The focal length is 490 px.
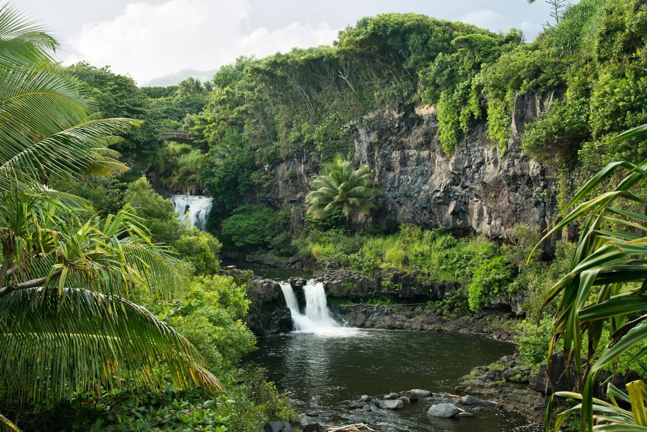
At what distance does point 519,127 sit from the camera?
19469mm

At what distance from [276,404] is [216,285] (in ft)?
14.9

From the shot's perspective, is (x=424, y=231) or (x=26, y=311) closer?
(x=26, y=311)

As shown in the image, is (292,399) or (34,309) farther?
(292,399)

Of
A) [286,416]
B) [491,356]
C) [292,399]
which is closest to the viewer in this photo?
[286,416]

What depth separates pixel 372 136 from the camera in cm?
2995

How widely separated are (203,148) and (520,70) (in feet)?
94.8

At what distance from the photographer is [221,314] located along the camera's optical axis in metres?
10.9

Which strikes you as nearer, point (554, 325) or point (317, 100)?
point (554, 325)

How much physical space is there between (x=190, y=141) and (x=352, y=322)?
26213mm

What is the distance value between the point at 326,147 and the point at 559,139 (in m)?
17.9

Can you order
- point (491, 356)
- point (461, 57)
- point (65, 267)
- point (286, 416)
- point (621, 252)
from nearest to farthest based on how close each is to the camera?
point (621, 252), point (65, 267), point (286, 416), point (491, 356), point (461, 57)

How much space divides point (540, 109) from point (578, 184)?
12.0 feet

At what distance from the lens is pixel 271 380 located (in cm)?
1406

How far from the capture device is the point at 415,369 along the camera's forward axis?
14.9 metres

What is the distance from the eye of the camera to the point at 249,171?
36.9 meters

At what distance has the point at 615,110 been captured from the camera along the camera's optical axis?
1405cm

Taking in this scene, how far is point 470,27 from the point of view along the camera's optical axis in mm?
26344

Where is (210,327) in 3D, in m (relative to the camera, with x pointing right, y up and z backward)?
(-2.26, -2.23, -9.78)

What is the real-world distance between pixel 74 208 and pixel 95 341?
5.18 feet

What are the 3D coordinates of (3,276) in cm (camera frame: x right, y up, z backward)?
(-291, -55, -444)

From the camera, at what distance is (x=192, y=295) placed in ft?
37.3

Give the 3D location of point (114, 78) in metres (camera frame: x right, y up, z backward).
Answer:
(-12.31, 8.10, -28.77)
